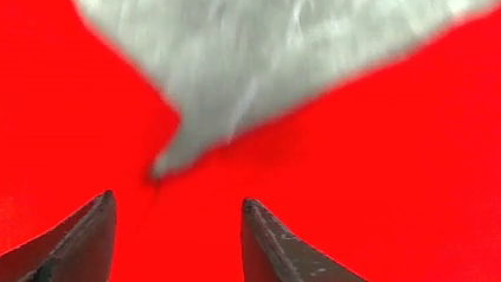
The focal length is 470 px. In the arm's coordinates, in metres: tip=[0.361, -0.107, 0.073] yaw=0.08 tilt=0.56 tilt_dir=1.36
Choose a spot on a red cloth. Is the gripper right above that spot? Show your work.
Red cloth: at (428, 173)
Spot straight below the gripper: (160, 148)
Error right in the image ~ 0.131 m
Error up in the image ~ -0.019 m
Image right, in the arm's axes = (cos(yaw), sin(yaw)) = (cos(0.08), sin(0.08)) = (0.997, 0.080)
Image up, in the arm's axes = (-sin(yaw), cos(yaw)) = (-0.080, 0.997)
Move = error right * image right + error up * image up = 0.131 * (0.997, 0.080) + (-0.019) * (-0.080, 0.997) = (0.132, -0.008) m
Target = tip + move = (0.361, -0.107) + (0.132, -0.008) = (0.493, -0.115) m
Distance to move = sqrt(0.132**2 + (-0.008)**2) = 0.132 m
Lined up (within 0.02 m)? 0.132 >= 0.02, so no
